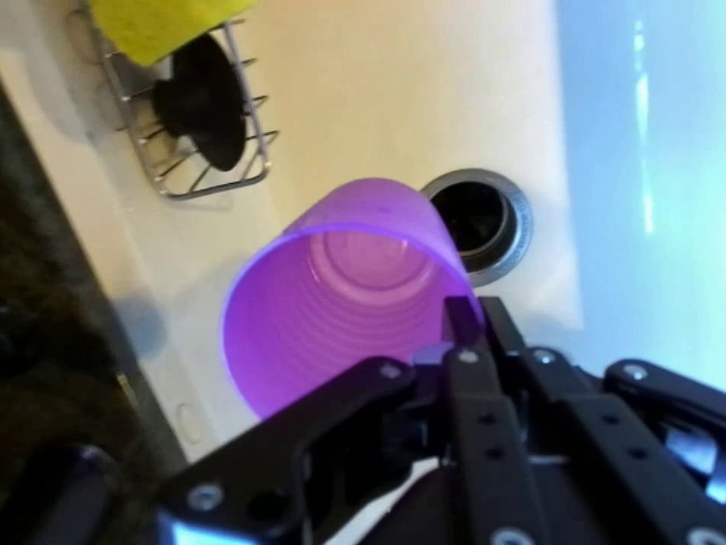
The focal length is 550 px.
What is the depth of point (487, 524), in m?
0.071
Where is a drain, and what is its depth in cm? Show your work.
Pixel: (487, 224)
Edges: (460, 169), (514, 267)
Apparent size = sqrt((514 - 460)^2 + (267 - 169)^2) = 112 px
Actual size: about 10.5 cm
Distance = focal length * actual size / apparent size = 550 * 10.5 / 112 = 51.6 cm
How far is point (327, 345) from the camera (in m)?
0.207
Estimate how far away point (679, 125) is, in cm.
44.3
